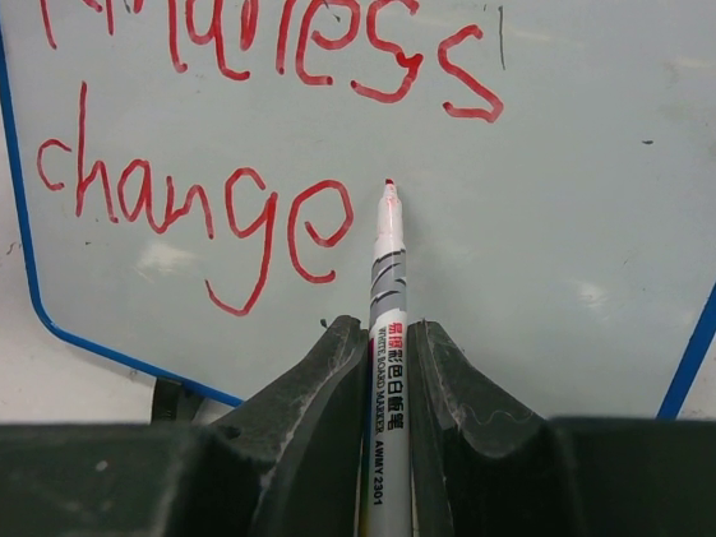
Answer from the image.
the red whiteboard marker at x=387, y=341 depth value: 133 millimetres.
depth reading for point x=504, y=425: 74 millimetres.
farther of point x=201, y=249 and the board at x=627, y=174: Point x=201, y=249.
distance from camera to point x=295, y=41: 191 millimetres.
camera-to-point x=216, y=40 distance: 202 millimetres.
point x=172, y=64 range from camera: 214 millimetres.
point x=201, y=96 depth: 214 millimetres.
